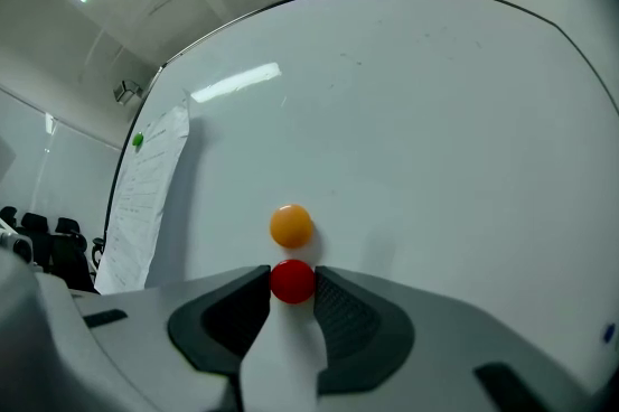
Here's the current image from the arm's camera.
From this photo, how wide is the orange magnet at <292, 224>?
around 2.9cm
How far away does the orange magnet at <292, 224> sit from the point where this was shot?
around 10.6cm
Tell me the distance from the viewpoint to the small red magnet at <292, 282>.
around 10.3cm
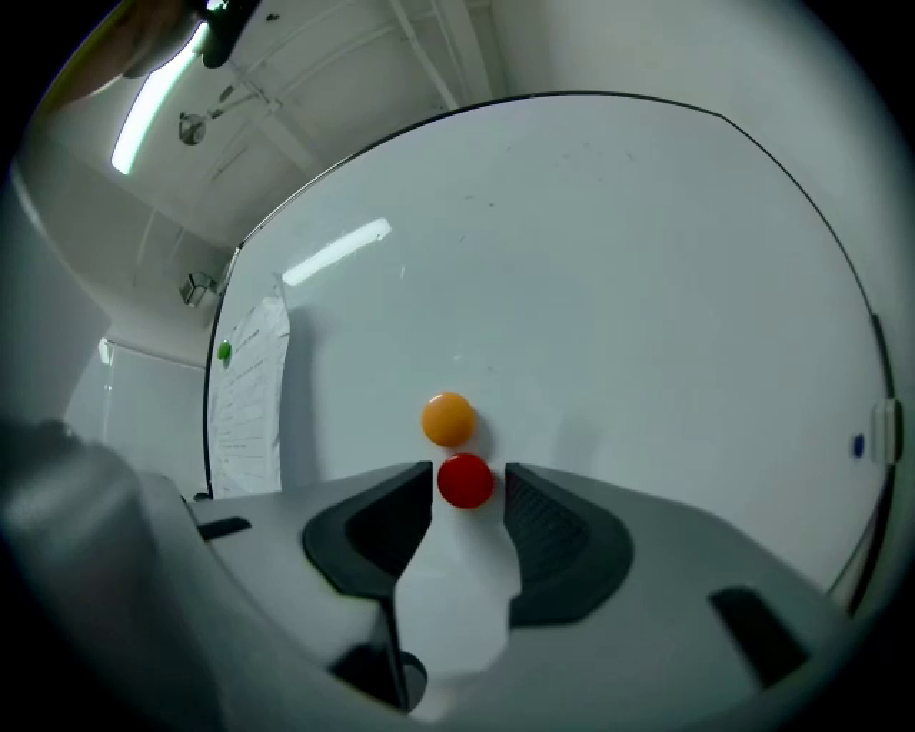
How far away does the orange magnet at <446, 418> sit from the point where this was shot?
around 10.8cm
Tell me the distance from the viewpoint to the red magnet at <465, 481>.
around 10.2cm
